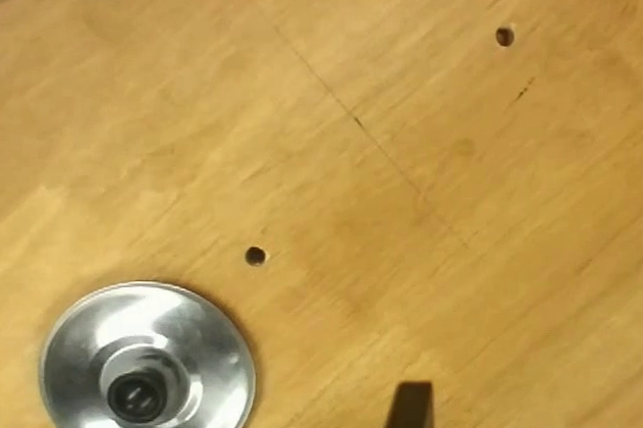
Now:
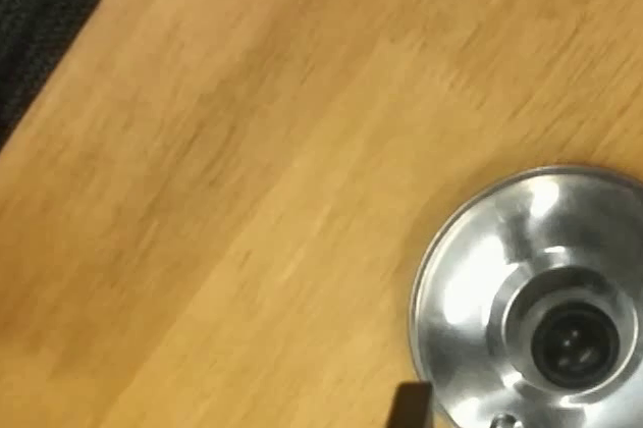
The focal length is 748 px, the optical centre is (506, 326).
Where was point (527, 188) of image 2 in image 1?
[133, 291]
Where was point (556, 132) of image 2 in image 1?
[158, 260]
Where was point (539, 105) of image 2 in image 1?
[148, 241]
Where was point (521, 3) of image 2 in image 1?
[140, 179]
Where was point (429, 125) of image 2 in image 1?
[71, 242]
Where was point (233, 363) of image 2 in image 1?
out of view
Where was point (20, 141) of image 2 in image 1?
out of view
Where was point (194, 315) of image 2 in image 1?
out of view
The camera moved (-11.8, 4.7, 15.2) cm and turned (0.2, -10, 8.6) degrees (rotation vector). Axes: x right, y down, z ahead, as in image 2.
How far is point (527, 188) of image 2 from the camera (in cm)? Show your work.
Same point in image 1: (133, 291)
Lens distortion: small
Without the rotation = (133, 291) rotated by (-0.2, 10, -8.6) degrees = (283, 339)
Disparity in x = 283 − 527 = -244 px
Pixels from centre = 283 − 506 = -223 px
Depth = (focal length × move right − pixels from centre × move ahead) ÷ disparity = (748 × (-11.8) − (-223) × 15.2) ÷ (-244) = (-8826.4 − (-3389.6)) ÷ (-244) = -5436.8 ÷ (-244) = 22.3 cm
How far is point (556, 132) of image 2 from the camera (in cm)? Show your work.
Same point in image 1: (158, 260)
Lens distortion: small
Without the rotation = (158, 260) rotated by (-0.2, 10, -8.6) degrees = (301, 307)
Disparity in x = 301 − 556 = -255 px
Pixels from centre = 301 − 506 = -205 px
Depth = (focal length × move right − pixels from centre × move ahead) ÷ disparity = (748 × (-11.8) − (-205) × 15.2) ÷ (-255) = (-8826.4 − (-3116)) ÷ (-255) = -5710.4 ÷ (-255) = 22.4 cm
